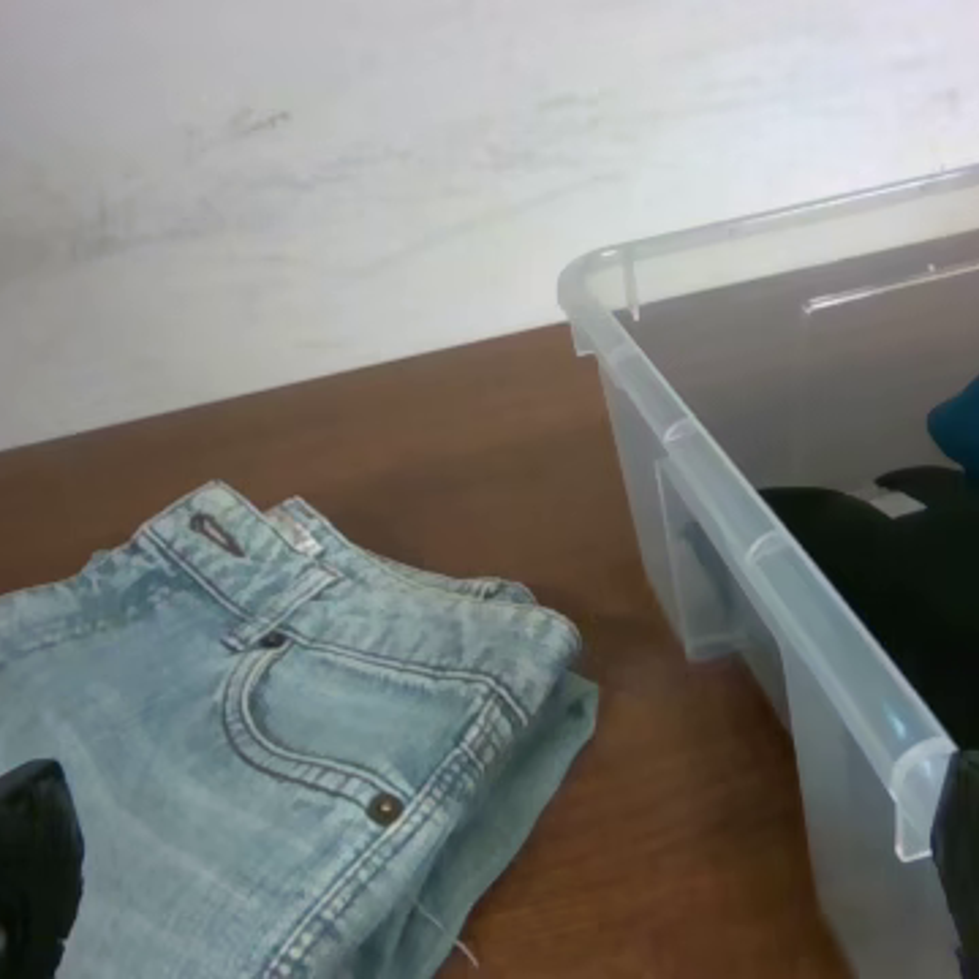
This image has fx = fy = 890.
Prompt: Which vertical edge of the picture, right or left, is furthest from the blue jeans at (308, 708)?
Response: right

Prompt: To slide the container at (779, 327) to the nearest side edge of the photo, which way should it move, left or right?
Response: right

